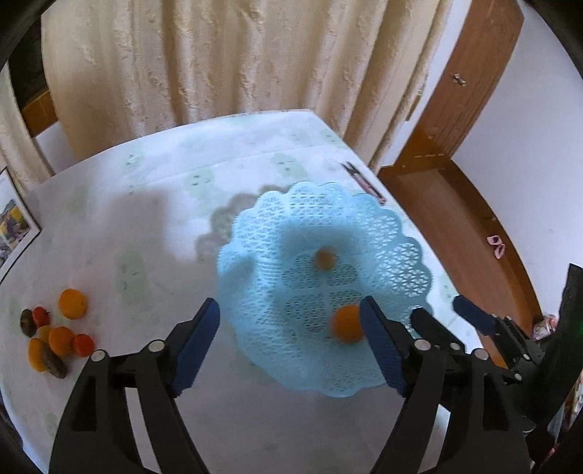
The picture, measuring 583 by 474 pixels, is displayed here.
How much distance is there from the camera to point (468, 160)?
62.26 inches

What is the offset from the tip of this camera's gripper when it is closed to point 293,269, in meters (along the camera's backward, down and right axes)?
(-0.116, -0.003, 0.004)

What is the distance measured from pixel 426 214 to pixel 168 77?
5.641ft

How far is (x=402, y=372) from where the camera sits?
0.06 m

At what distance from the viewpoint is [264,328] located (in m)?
0.19

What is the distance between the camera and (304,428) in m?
0.16

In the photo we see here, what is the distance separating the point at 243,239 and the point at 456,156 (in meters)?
2.42

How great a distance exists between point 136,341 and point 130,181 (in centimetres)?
23.8

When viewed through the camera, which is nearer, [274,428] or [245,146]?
[274,428]

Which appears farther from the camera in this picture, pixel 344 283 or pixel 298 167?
pixel 298 167

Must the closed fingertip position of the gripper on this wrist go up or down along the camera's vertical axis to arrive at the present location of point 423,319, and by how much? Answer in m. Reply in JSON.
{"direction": "down", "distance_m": 0.022}

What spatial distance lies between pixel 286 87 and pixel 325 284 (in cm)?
67.0

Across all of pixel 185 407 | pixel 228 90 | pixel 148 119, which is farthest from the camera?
pixel 228 90

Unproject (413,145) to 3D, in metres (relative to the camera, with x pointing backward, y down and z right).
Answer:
(-1.308, -0.671, 0.876)

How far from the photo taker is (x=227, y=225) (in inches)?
10.46

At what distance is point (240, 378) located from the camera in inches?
7.16

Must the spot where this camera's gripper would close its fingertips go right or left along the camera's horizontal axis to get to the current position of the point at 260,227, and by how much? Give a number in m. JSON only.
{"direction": "left", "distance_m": 0.030}

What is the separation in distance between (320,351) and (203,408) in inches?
5.12

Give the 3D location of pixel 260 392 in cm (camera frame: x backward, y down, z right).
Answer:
(-17.7, 14.5, -2.7)

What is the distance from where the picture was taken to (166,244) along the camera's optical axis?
0.785 ft

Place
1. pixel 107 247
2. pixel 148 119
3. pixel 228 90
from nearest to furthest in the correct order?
pixel 107 247 < pixel 148 119 < pixel 228 90

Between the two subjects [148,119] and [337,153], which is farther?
[148,119]

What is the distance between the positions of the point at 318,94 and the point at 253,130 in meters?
0.39

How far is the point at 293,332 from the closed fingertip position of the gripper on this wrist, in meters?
0.10

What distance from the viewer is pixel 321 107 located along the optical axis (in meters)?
0.68

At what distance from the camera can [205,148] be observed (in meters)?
0.33

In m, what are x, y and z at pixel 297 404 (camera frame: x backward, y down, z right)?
(-0.175, 0.159, 0.007)
